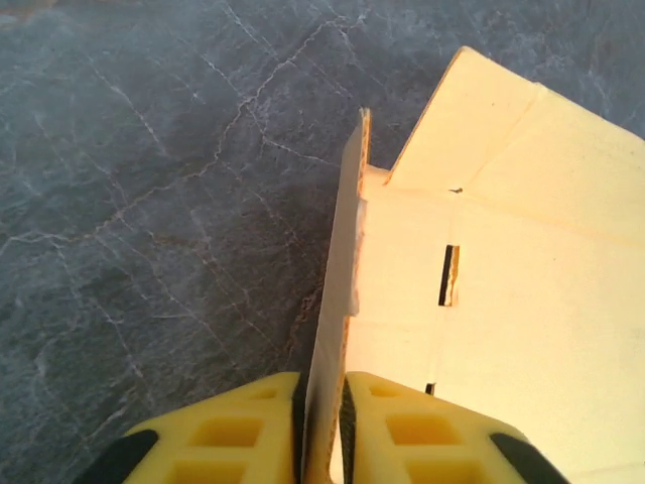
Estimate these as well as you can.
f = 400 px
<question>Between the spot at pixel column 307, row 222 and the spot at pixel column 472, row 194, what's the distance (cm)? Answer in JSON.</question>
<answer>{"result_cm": 5.6}</answer>
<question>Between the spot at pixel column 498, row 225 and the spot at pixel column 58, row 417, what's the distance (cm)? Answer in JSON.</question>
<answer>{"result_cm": 13.9}</answer>
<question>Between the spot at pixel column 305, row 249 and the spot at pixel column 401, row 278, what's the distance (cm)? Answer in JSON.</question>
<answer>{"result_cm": 3.1}</answer>
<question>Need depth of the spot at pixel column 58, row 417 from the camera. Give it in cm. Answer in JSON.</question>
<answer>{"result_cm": 8.7}</answer>
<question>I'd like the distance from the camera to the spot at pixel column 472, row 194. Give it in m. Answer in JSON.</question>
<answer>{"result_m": 0.132}</answer>
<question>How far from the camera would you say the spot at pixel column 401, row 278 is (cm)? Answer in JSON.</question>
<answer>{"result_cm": 12.1}</answer>
